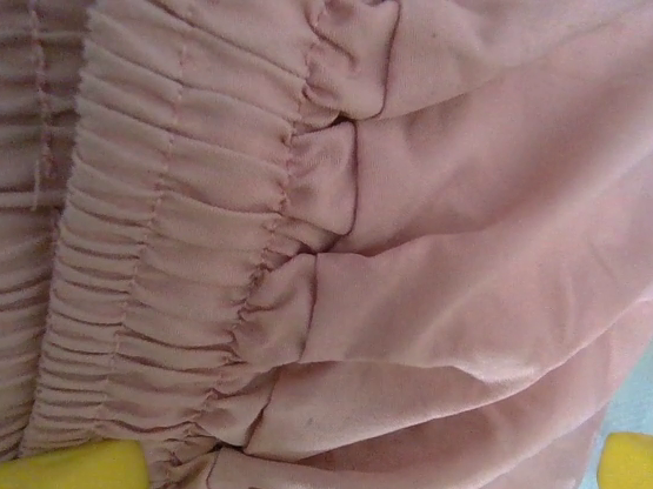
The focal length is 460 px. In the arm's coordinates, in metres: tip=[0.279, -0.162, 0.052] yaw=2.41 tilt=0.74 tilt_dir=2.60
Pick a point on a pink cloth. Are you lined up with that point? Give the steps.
Pink cloth: pixel (372, 241)
Spot straight below the gripper: (320, 423)
Gap right in the image ≈ 0.020 m
Gap up in the image ≈ 0.037 m
Image right, in the arm's axes = (cos(yaw), sin(yaw)) = (cos(2.41), sin(2.41)) = (-0.744, 0.668)
Image up, in the arm's axes = (-sin(yaw), cos(yaw)) = (-0.668, -0.744)
Move = gap right × image right + gap up × image up = 0.020 × (-0.744, 0.668) + 0.037 × (-0.668, -0.744) = (-0.040, -0.014) m
Goal = tip + move = (0.279, -0.162) + (-0.040, -0.014) = (0.239, -0.176) m
Distance to move = √((-0.040)² + (-0.014)²) = 0.042 m
Lined up (within 0.02 m)? 0.042 ≥ 0.02, so no
